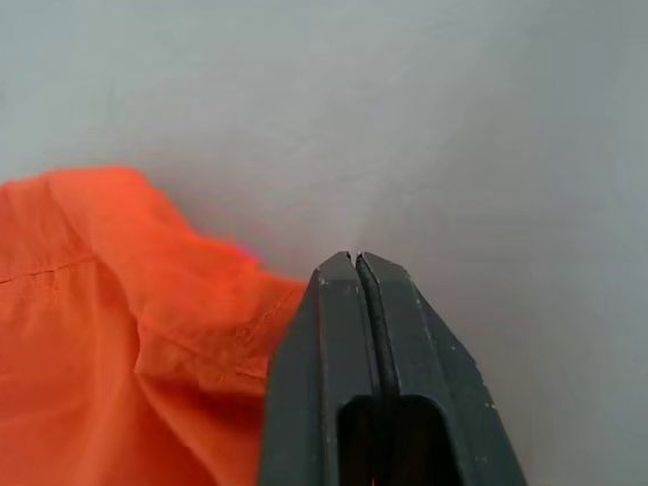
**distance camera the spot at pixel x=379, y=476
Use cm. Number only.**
6.4

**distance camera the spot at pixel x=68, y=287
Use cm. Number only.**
13.5

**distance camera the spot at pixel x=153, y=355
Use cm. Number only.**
8.8

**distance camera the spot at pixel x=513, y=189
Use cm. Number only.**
11.3

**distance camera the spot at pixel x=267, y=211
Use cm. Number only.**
13.7

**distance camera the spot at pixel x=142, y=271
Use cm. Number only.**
9.5

